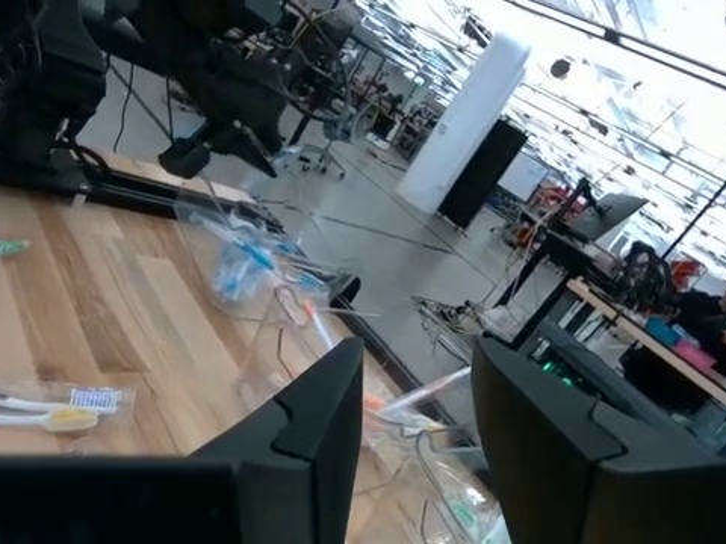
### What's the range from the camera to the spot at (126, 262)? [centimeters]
Approx. 53.5cm

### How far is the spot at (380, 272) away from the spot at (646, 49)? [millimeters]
Approx. 3179mm

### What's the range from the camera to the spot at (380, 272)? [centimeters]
Approx. 395.4cm

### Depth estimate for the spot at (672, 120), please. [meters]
Approx. 4.373m

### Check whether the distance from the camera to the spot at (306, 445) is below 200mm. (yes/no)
Yes

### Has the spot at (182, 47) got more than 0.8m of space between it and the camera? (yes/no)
No

